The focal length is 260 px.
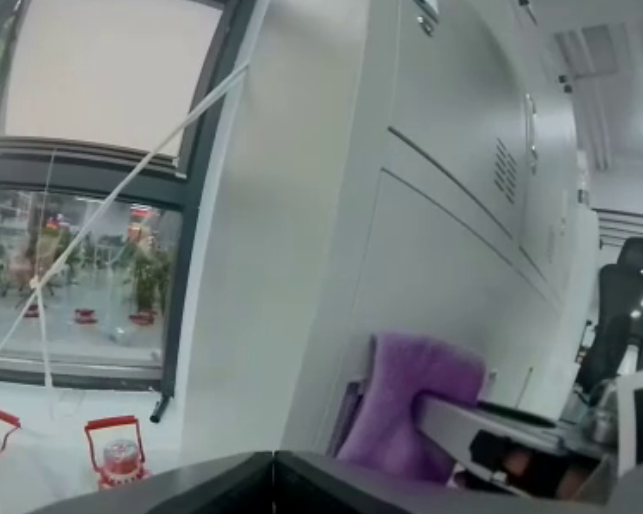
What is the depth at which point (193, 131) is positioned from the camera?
739 millimetres

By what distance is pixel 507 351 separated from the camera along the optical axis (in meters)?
0.37

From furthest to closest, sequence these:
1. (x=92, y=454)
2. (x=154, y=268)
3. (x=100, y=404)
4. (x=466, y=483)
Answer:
(x=154, y=268), (x=100, y=404), (x=92, y=454), (x=466, y=483)

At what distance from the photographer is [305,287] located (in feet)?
0.55

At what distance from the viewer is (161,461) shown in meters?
0.39

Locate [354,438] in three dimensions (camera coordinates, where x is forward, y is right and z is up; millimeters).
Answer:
(163, 29, -131)

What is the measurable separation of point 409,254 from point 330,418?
13.5cm

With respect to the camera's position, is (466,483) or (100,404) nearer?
(466,483)

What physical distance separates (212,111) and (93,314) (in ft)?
2.54

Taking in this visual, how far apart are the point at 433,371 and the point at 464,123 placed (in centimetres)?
23.1

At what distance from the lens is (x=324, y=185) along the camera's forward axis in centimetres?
17.5

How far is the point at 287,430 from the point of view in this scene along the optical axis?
14.6 centimetres

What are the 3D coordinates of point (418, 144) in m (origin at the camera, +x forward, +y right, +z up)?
(0.202, 0.074, 0.088)

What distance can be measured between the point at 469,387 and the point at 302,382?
11.3 centimetres

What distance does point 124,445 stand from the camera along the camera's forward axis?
27.3 centimetres

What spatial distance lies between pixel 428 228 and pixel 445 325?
96mm

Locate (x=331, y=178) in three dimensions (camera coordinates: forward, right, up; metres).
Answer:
(0.170, 0.007, 0.050)

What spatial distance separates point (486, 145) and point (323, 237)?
240 mm

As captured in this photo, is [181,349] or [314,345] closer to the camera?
[314,345]

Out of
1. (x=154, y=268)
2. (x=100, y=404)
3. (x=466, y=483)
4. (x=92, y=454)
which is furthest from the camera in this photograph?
(x=154, y=268)

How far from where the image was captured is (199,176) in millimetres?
722

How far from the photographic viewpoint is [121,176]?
618 mm

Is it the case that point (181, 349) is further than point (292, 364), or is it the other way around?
point (181, 349)
